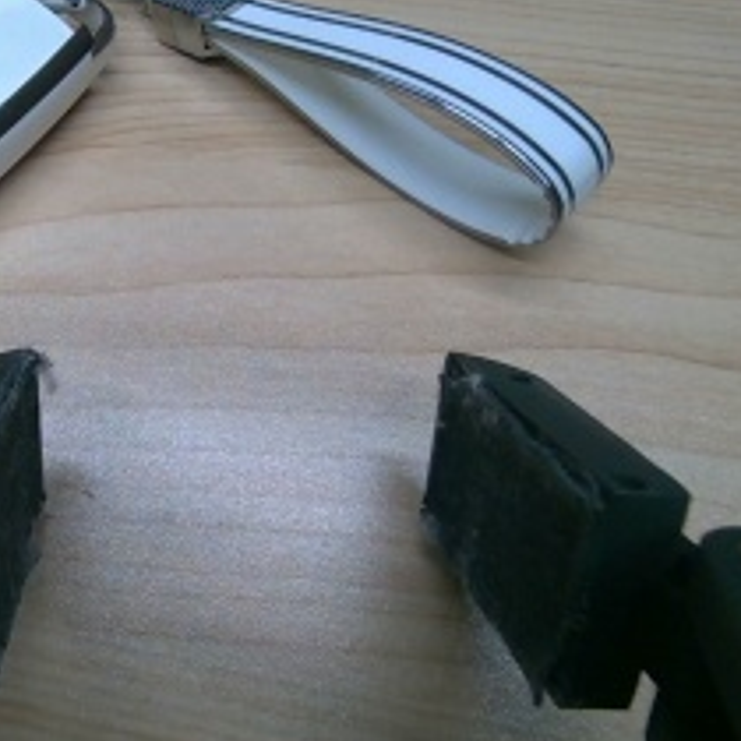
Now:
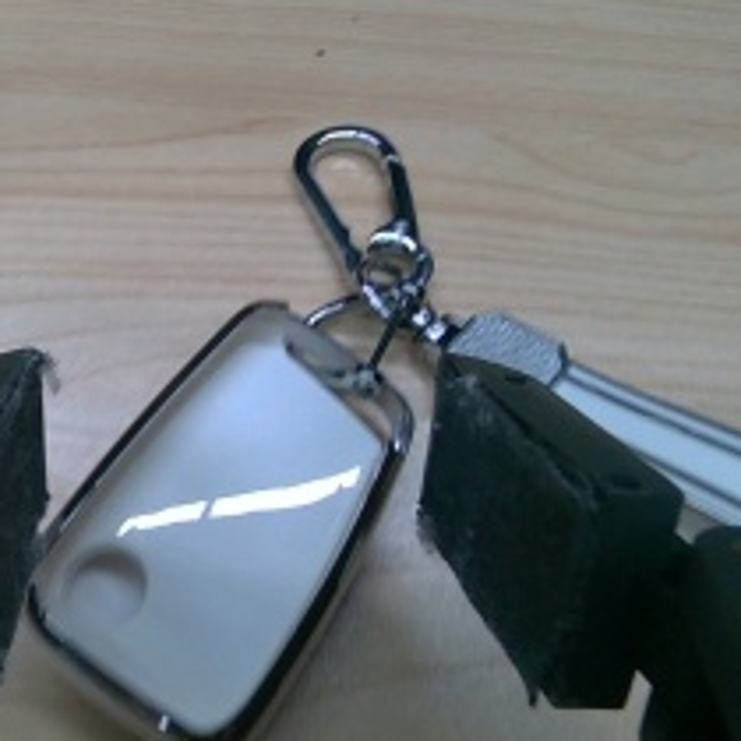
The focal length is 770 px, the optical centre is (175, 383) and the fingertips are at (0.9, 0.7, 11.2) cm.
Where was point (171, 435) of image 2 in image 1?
out of view
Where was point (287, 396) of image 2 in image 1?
[13, 13]
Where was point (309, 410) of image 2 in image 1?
[29, 20]
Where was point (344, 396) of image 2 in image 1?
[60, 11]
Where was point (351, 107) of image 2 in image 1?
out of view
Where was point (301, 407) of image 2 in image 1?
[22, 19]
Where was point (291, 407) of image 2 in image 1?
[13, 19]
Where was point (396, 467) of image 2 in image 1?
[91, 50]
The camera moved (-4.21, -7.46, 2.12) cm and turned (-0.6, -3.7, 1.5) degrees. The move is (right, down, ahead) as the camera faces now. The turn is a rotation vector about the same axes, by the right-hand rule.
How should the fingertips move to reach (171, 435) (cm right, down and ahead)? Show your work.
Match in image 1: out of view, so can't triangulate
Depth by eye ~ 12.3 cm
Right of the camera = (x - centre x) * depth / focal length = (171 - 175) * 12.3 / 770 = -0.1 cm
Down from the camera = (y - centre y) * depth / focal length = (435 - 383) * 12.3 / 770 = 0.8 cm
Offset = (right, down, depth) - fingertips = (-0.1, 0.8, 12.3) - (0.9, 0.7, 11.2) = (-1.0, 0.1, 1.1) cm
If I closed now, would that point be between the fingertips? maybe
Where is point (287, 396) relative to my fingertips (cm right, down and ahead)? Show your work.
Match in image 1: (13, 13)
Lens distortion: small
Without the rotation = (13, 13) rotated by (0.6, 3.7, -1.5) degrees = (54, 11)
Disparity in y = 11 - 396 = -385 px
Pixels from centre = 11 - 383 = -372 px
Depth = (focal length * move down - pixels from centre * move ahead) / disparity = (770 * (-7.46) - (-372) * 2.12) / (-385) = (-5744.2 - (-788.64)) / (-385) = -4955.56 / (-385) = 12.9 cm
Right of the camera = (x - centre x) * depth / focal length = (287 - 175) * 12.9 / 770 = 1.9 cm
Down from the camera = (y - centre y) * depth / focal length = (396 - 383) * 12.9 / 770 = 0.2 cm
Offset = (right, down, depth) - fingertips = (1.9, 0.2, 12.9) - (0.9, 0.7, 11.2) = (1.0, -0.5, 1.7) cm
If I closed now, would that point be between the fingertips? no
